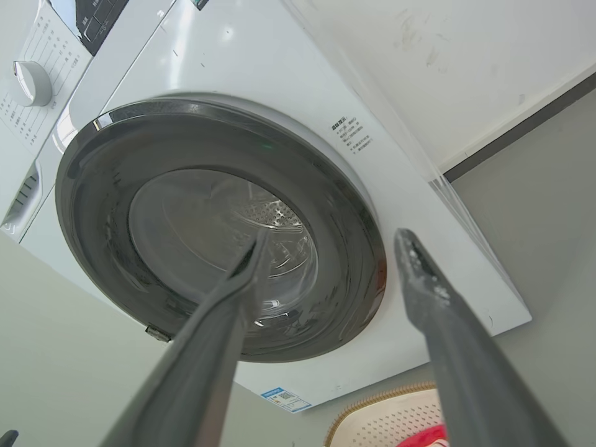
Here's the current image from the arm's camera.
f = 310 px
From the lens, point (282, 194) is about 0.403 m away.
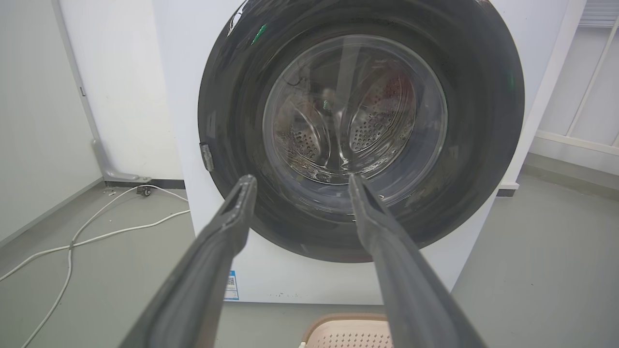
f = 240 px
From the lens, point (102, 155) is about 1.045 m away.
